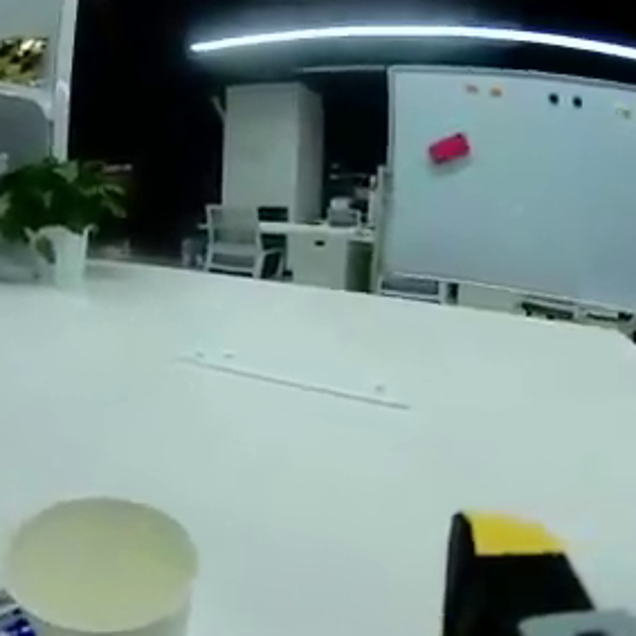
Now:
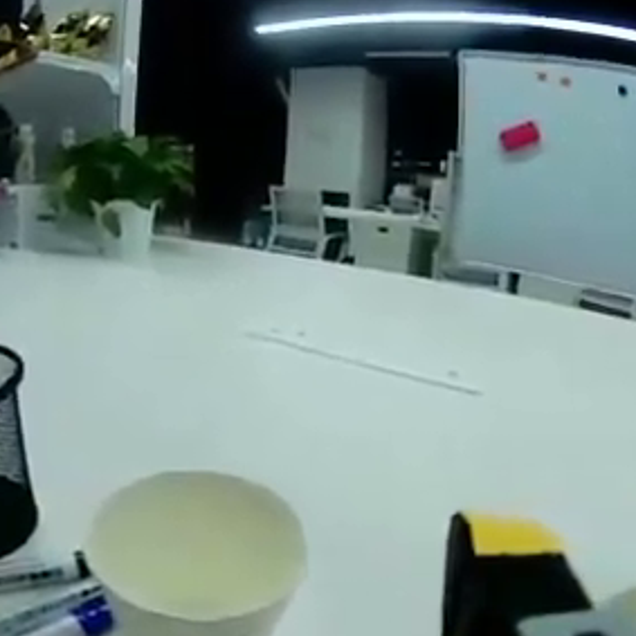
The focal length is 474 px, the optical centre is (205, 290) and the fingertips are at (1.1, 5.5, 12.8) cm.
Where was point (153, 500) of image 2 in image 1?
[56, 526]
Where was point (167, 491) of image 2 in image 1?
[67, 518]
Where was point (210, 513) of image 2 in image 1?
[105, 536]
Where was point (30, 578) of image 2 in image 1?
out of view
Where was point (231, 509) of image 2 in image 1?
[125, 532]
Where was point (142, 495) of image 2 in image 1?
[47, 522]
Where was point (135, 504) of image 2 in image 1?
[41, 531]
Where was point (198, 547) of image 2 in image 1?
[100, 567]
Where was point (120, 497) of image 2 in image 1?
[30, 525]
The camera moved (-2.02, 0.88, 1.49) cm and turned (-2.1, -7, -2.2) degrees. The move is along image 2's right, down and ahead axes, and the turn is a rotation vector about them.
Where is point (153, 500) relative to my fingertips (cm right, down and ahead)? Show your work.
Same point in image 1: (56, 526)
Lens distortion: too large to triangulate
Depth by eye ≈ 15.9 cm
Right of the camera ≈ -1.9 cm
Down from the camera ≈ 7.6 cm
From the fingertips = (right, down, depth) − fingertips = (-1.9, 7.6, 15.9) − (1.1, 5.5, 12.8) = (-3.0, 2.1, 3.1) cm
Between the fingers? no
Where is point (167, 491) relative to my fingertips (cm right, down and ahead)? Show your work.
Same point in image 1: (67, 518)
Lens distortion: too large to triangulate
Depth by eye ≈ 16.4 cm
Right of the camera ≈ -1.4 cm
Down from the camera ≈ 7.4 cm
From the fingertips = (right, down, depth) − fingertips = (-1.4, 7.4, 16.4) − (1.1, 5.5, 12.8) = (-2.5, 1.9, 3.6) cm
Between the fingers? no
